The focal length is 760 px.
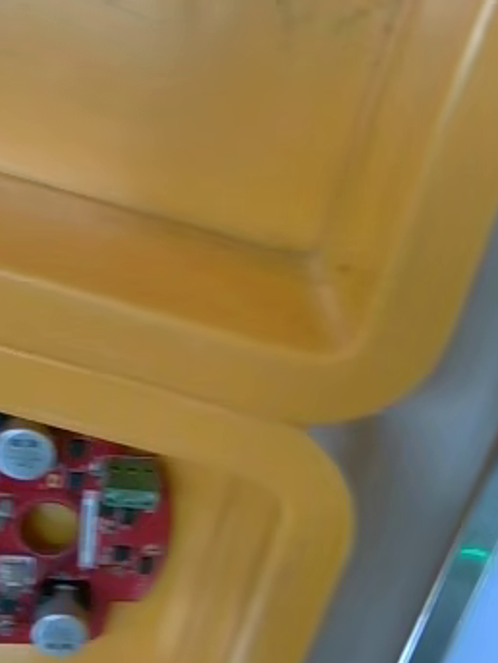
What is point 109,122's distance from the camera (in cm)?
19.8

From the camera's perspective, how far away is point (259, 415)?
0.153m

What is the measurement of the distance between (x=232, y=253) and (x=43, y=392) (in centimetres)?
7.1

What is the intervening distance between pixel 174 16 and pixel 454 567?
178mm

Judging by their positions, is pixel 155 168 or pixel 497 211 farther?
pixel 155 168

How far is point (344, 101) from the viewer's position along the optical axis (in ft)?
0.644

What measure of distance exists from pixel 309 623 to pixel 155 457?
7.9cm

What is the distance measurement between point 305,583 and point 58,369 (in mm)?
72

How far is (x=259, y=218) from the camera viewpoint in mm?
206

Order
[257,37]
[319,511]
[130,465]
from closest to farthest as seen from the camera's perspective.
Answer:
[319,511], [257,37], [130,465]

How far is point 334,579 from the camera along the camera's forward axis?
0.544ft

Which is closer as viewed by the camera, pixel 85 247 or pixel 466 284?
pixel 466 284

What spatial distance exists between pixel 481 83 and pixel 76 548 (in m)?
0.177

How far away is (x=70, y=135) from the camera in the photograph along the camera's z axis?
0.655ft

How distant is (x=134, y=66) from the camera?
0.194 m

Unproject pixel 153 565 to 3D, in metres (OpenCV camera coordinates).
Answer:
(-0.031, 0.075, 0.239)

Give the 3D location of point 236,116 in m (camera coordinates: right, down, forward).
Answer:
(-0.003, -0.056, 0.198)

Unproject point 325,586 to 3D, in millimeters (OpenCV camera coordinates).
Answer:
(17, 57, 167)

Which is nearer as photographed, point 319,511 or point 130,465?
point 319,511

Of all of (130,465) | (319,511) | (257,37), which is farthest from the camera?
(130,465)

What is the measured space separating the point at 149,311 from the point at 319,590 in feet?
0.241

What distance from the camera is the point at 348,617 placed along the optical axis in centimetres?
24.9

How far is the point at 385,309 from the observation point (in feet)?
0.479
